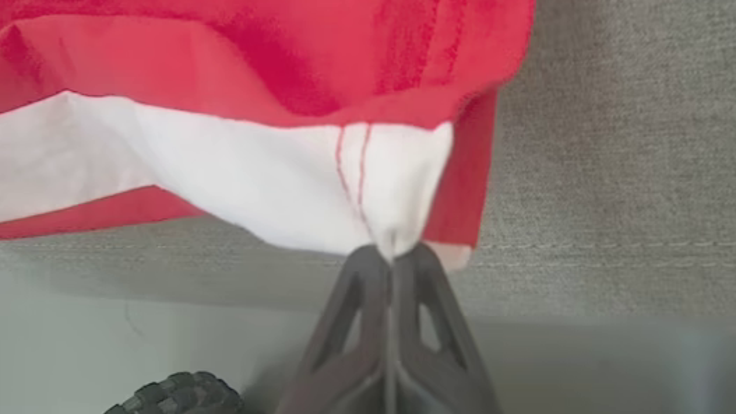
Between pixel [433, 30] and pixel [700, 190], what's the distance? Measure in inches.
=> The distance is about 3 in.
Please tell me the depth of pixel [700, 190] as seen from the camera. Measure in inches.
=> Depth: 7 in.
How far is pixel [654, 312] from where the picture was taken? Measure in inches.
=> Looks like 7 in.
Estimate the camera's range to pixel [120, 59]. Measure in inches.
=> Around 8 in.
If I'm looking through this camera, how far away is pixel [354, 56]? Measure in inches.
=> Approximately 7 in.
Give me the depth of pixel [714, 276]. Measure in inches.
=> Somewhere near 7 in.
